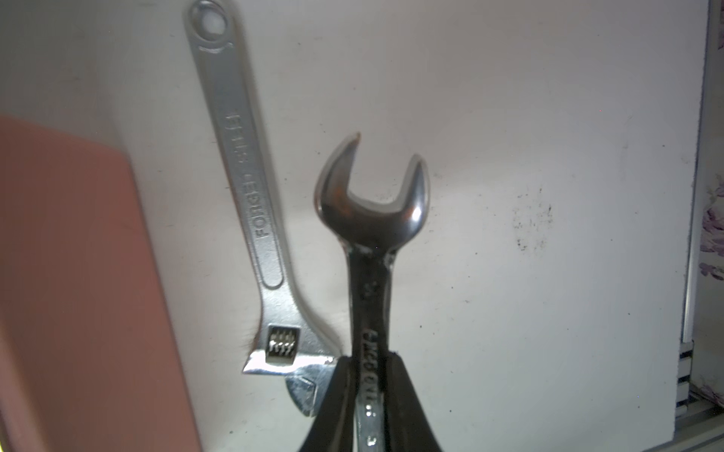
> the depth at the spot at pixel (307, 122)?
16.0 cm
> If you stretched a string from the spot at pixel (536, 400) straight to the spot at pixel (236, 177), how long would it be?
31.0 cm
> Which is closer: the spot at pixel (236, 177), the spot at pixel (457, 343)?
The spot at pixel (236, 177)
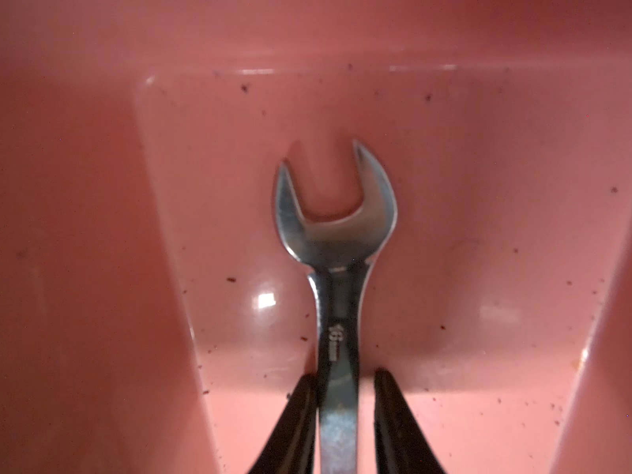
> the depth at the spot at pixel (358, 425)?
9.1 cm
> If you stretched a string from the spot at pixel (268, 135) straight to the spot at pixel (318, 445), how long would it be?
9.3 cm
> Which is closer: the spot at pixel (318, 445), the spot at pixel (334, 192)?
The spot at pixel (334, 192)
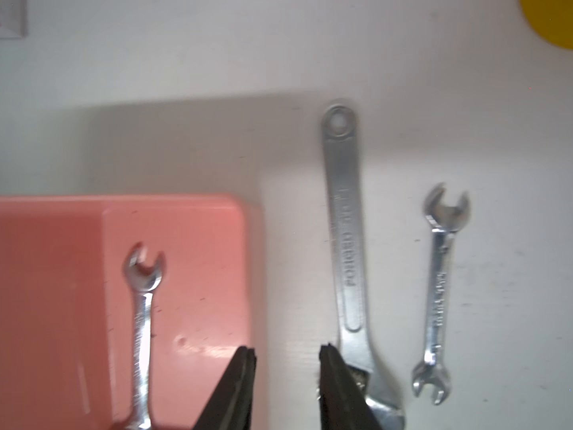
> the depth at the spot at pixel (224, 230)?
21.5 cm
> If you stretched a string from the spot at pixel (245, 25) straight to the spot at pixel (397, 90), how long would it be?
12.5 cm
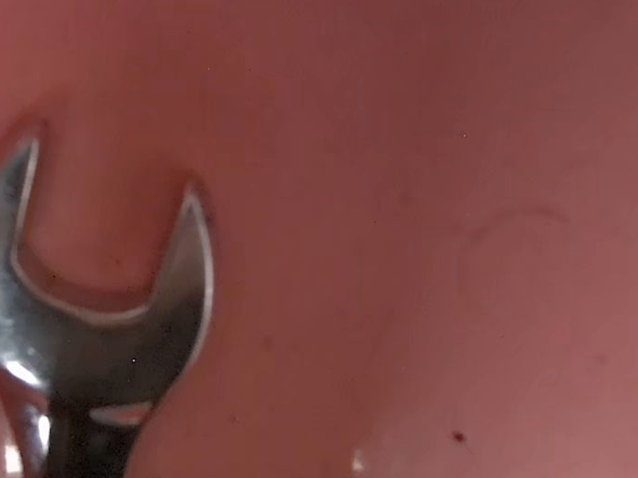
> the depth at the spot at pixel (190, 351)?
7.8 cm
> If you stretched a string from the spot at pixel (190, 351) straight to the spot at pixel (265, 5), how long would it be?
3.9 cm
